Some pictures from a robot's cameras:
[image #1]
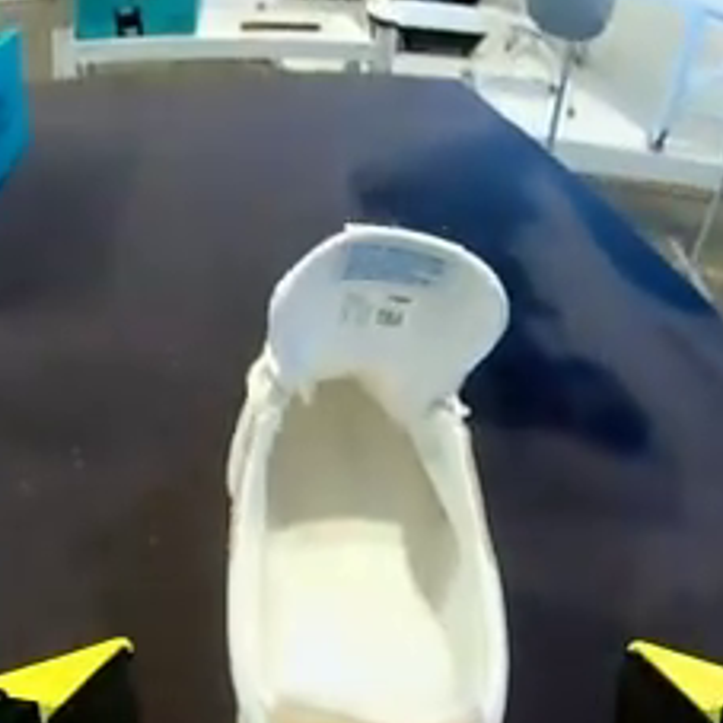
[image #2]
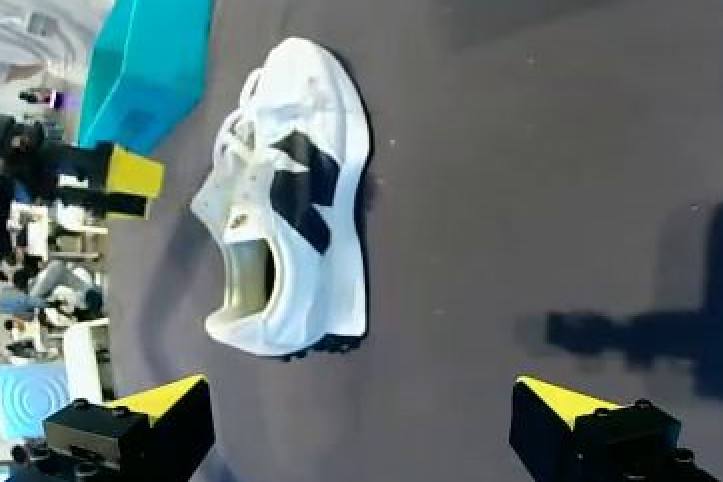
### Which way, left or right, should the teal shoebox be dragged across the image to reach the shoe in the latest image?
Right.

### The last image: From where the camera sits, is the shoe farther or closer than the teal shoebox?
Closer.

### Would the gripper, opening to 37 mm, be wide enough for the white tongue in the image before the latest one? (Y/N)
N.

